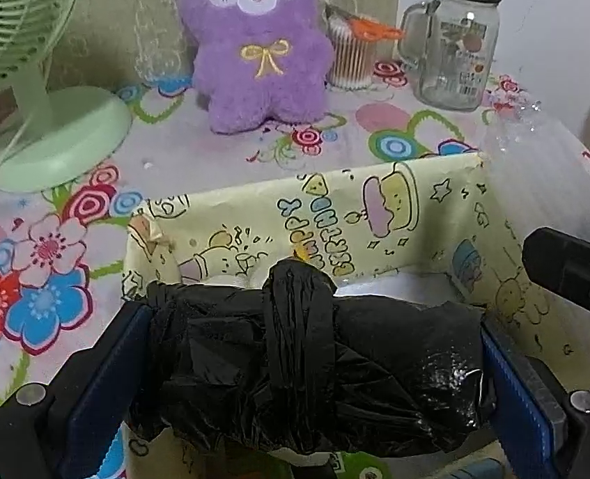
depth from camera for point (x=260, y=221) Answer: Estimated at 0.209 m.
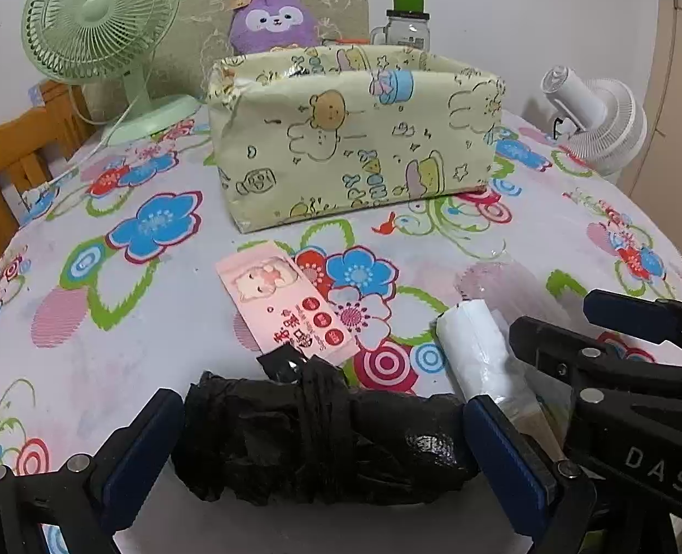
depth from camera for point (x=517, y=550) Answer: Estimated at 0.087 m.
